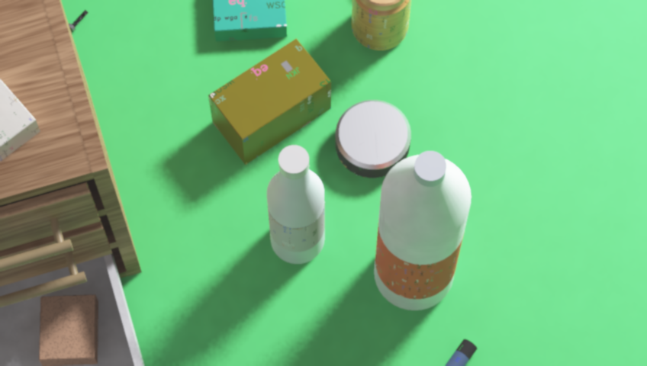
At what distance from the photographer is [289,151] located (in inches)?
64.00

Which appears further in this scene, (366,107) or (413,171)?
(366,107)

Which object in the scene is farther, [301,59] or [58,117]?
[301,59]

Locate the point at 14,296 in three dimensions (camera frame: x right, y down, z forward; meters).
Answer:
(-0.309, 0.114, 1.647)

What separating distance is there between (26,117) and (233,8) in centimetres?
44.3

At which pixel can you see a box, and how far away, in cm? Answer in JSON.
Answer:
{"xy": [69, 330], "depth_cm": 175.3}

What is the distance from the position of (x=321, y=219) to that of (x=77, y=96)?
315 millimetres

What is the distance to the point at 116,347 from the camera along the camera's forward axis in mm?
1772

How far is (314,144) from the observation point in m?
1.879

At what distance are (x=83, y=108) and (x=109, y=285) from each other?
299 mm

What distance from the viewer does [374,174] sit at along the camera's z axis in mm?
1850

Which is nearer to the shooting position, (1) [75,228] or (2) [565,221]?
(1) [75,228]

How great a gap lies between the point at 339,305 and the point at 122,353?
0.241 m

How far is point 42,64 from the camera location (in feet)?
5.181

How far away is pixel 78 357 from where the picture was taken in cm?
174.2

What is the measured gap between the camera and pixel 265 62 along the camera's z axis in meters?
1.835

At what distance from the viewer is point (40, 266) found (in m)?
1.681

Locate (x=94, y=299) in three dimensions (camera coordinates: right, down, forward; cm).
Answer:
(-24.5, 12.4, 176.5)
